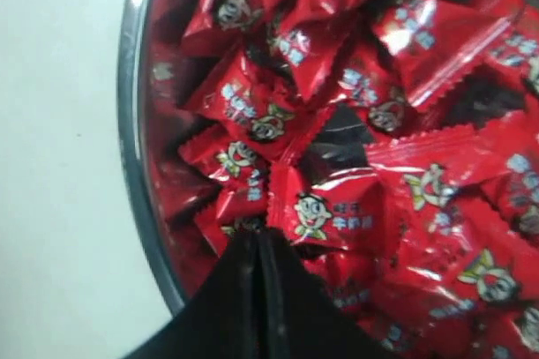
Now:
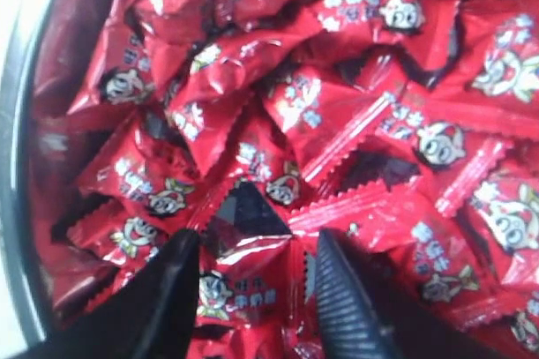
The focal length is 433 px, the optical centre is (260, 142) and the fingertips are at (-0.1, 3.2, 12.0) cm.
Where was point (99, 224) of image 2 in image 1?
[205, 145]
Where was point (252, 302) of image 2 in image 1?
[350, 225]
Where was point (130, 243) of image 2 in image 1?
[233, 163]
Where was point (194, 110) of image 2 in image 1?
[299, 37]
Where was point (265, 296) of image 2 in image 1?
[363, 221]
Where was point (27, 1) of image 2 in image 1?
out of view
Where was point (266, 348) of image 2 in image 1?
[360, 274]
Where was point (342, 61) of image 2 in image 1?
out of view
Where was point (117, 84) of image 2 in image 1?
[228, 9]
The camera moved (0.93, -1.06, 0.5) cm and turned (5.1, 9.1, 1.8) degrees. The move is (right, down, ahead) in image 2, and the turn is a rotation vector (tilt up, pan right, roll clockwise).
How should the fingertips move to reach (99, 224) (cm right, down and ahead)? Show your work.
In image 1: (205, 145)
Lens distortion: small
Without the rotation = (205, 145) rotated by (-5.1, -9.1, -1.8) degrees = (133, 187)
Parallax in y = 187 − 224 = -37 px
Pixels from centre = 187 − 142 = 45 px
Depth = (focal length × move down − pixels from centre × move ahead) / parallax = (433 × (-1.06) − 45 × 0.5) / (-37) = (-458.98 − 22.5) / (-37) = -481.48 / (-37) = 13.0 cm
Right of the camera = (x − centre x) × depth / focal length = (99 − 260) × 13.0 / 433 = -4.8 cm
Down from the camera = (y − centre y) × depth / focal length = (224 − 142) × 13.0 / 433 = 2.5 cm
From the fingertips = (right, down, depth) − fingertips = (-4.8, 2.5, 13.0) − (-0.1, 3.2, 12.0) = (-4.7, -0.7, 1.0) cm
Between the fingers? maybe
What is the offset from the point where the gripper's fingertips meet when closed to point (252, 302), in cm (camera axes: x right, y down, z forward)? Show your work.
In image 1: (350, 225)
Lens distortion: small
Without the rotation = (350, 225) rotated by (-5.1, -9.1, -1.8) degrees = (284, 262)
Parallax in y = 262 − 302 = -40 px
Pixels from centre = 262 − 142 = 120 px
Depth = (focal length × move down − pixels from centre × move ahead) / parallax = (433 × (-1.06) − 120 × 0.5) / (-40) = (-458.98 − 60) / (-40) = -518.98 / (-40) = 13.0 cm
Right of the camera = (x − centre x) × depth / focal length = (252 − 260) × 13.0 / 433 = -0.2 cm
Down from the camera = (y − centre y) × depth / focal length = (302 − 142) × 13.0 / 433 = 4.8 cm
From the fingertips = (right, down, depth) − fingertips = (-0.2, 4.8, 13.0) − (-0.1, 3.2, 12.0) = (-0.1, 1.6, 1.0) cm
Between the fingers? no
